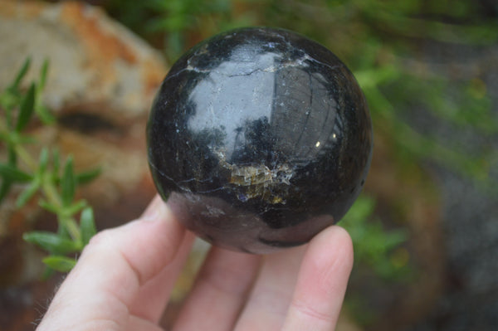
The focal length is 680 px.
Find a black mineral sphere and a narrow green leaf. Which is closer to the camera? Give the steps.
Black mineral sphere: at (258, 138), depth ≈ 20.7 cm
Narrow green leaf: at (51, 242), depth ≈ 24.7 cm
Compare the depths: 20.7 < 24.7
Closer to the camera: black mineral sphere
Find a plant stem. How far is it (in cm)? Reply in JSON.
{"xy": [51, 195], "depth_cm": 26.8}
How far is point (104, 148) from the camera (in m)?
0.33
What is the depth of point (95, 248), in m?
0.23
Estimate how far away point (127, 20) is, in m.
0.37
